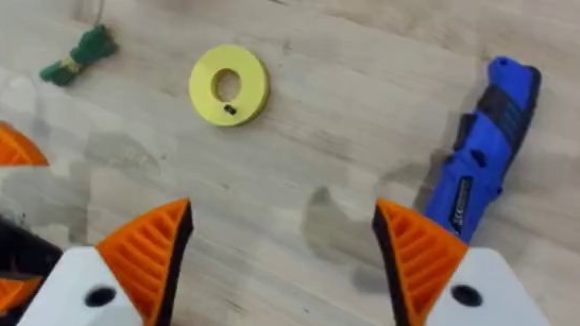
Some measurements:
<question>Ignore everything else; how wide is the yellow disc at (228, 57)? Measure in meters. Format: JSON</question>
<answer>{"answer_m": 0.086}</answer>
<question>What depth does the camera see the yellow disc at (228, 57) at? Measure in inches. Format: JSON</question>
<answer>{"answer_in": 16.6}</answer>
